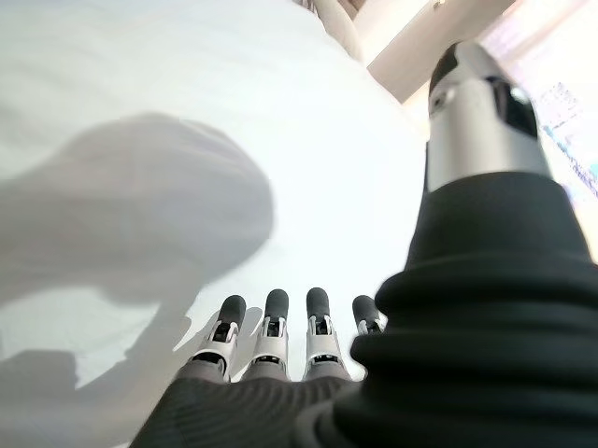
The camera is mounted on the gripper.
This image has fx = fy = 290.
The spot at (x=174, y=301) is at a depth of one hundred sixty-six millimetres.
